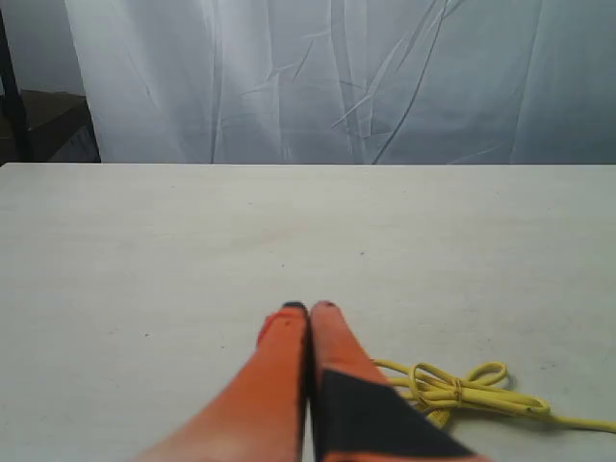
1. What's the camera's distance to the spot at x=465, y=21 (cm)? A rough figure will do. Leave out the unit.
74
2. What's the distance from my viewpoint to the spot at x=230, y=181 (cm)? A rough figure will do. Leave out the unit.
65
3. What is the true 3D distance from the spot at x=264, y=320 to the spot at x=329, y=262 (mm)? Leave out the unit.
104
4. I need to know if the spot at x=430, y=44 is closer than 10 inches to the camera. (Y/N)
N
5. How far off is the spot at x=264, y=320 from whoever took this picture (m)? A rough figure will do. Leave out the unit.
0.41
